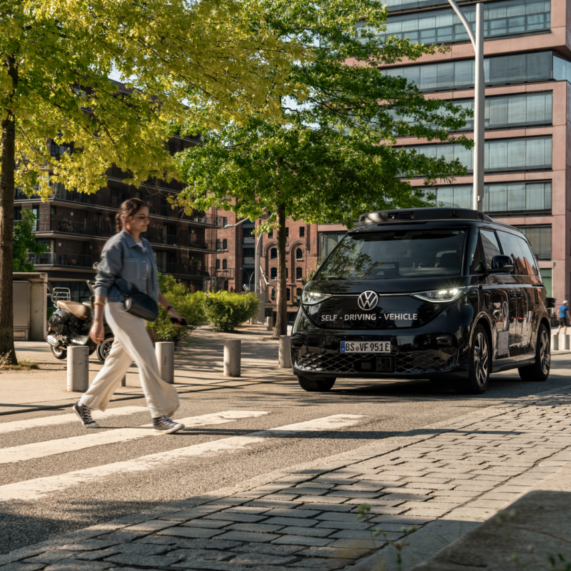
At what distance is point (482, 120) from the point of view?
18.3m

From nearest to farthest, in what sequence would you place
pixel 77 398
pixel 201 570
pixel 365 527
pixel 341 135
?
pixel 201 570
pixel 365 527
pixel 77 398
pixel 341 135

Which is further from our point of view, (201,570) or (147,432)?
(147,432)

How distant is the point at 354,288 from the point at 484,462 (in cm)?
476

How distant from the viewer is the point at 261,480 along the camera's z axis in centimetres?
505

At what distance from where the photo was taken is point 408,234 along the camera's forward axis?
1075 centimetres

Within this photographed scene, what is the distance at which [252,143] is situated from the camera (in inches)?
886

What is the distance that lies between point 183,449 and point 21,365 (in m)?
7.94

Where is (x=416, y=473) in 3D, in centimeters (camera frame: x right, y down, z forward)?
(80, 114, 514)

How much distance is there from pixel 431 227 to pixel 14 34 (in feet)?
21.4

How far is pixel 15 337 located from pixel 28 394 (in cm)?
1169

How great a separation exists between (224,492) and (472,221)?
22.9 feet

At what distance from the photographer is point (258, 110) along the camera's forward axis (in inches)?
623

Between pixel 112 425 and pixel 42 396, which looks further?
pixel 42 396

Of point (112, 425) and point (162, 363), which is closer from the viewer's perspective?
point (112, 425)

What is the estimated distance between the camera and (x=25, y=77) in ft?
41.3

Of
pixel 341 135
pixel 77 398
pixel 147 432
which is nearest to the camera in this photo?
pixel 147 432

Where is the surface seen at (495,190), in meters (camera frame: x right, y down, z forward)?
(15.60, -7.05, 62.78)

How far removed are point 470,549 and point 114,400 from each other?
7.29 m

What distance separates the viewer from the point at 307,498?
177 inches

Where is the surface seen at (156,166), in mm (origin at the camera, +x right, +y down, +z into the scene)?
(-2335, -2154, 15320)

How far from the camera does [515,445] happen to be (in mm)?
6227

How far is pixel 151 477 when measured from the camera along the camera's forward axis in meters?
5.23
